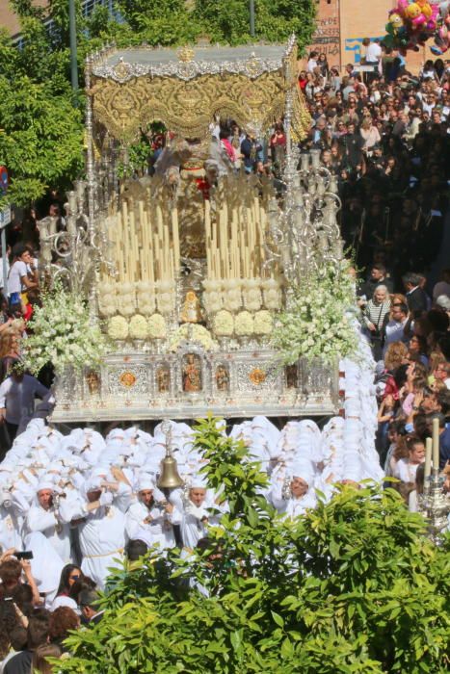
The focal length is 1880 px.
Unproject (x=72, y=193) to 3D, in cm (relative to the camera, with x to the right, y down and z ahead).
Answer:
(-174, -165, 2148)

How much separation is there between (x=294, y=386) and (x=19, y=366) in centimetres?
316

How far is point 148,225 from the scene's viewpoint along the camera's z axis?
22.0 m

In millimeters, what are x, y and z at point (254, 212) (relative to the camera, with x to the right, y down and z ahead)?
(345, -1442, 21734)

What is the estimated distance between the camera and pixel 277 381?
2100 cm

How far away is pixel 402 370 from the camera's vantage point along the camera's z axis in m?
20.8

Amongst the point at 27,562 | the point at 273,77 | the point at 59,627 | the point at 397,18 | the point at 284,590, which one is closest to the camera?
the point at 284,590

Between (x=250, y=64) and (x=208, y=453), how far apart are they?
10.2 metres

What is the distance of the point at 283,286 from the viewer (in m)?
21.4

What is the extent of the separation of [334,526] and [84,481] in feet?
23.4

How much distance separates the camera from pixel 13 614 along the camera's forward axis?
1381 cm

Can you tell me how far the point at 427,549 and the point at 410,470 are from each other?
21.1 ft

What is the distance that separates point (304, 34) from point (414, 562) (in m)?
28.4

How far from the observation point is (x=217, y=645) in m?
10.4

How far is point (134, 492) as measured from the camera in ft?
58.5

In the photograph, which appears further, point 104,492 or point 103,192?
point 103,192

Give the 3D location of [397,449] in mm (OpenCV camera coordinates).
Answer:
(1617, 1052, 17625)

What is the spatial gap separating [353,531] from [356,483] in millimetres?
5548

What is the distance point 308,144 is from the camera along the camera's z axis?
3288 cm

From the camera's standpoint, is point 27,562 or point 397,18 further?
point 397,18

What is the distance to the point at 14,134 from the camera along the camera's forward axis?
27578 mm

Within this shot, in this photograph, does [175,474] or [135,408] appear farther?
[135,408]

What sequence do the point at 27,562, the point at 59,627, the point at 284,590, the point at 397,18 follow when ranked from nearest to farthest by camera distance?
the point at 284,590
the point at 59,627
the point at 27,562
the point at 397,18
